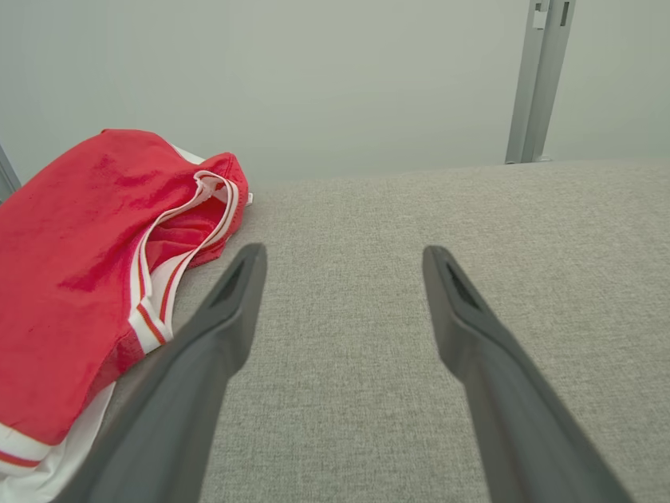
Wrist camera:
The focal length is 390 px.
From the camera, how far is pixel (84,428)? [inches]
8.1in
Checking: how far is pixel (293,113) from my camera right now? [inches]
27.0in
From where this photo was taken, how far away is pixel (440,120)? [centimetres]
69.5cm
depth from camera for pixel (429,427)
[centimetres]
19.4cm
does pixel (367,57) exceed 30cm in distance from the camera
Yes
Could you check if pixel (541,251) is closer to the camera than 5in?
No
